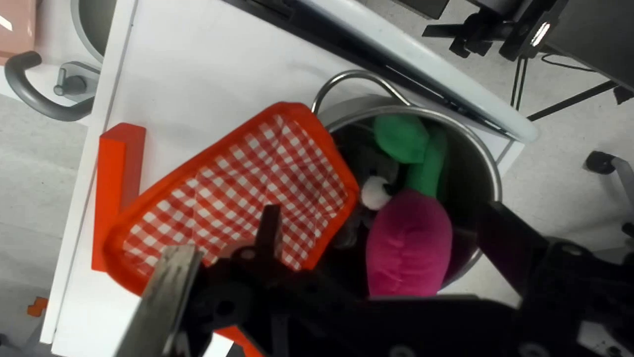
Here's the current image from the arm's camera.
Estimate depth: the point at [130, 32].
20.3 centimeters.
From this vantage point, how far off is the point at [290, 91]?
22.4 centimeters.
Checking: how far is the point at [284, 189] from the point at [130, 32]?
12.7 centimeters.
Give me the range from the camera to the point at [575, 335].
7.3 centimeters.
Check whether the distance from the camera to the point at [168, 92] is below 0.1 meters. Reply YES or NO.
NO.
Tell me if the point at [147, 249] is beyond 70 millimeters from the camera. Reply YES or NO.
YES.
